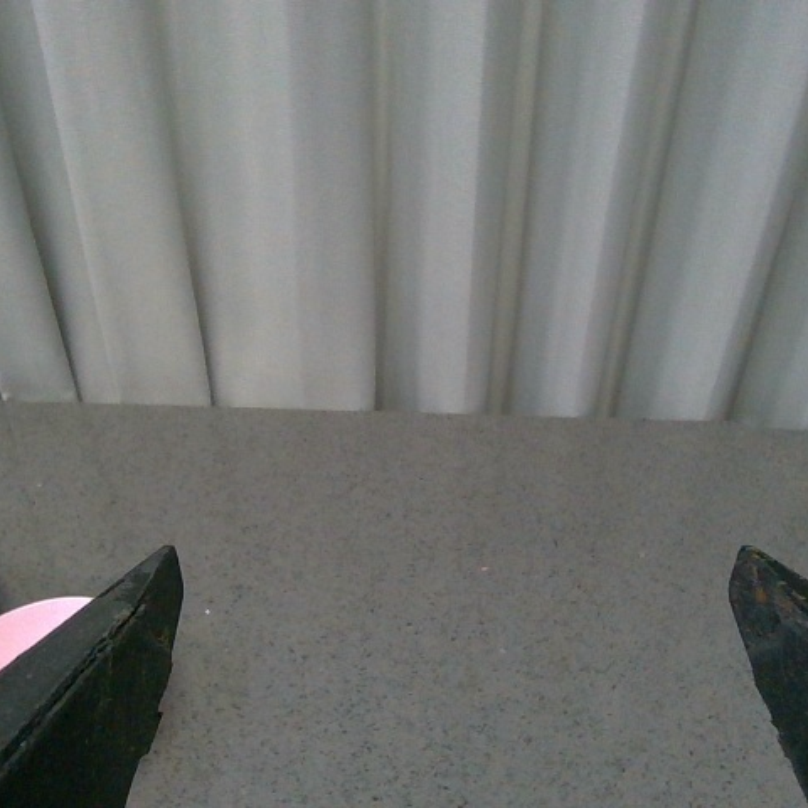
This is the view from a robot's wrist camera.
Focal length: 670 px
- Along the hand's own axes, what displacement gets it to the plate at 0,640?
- left: 23.2 cm, then down: 23.6 cm, then forward: 18.9 cm
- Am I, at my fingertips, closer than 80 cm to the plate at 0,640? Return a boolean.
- true
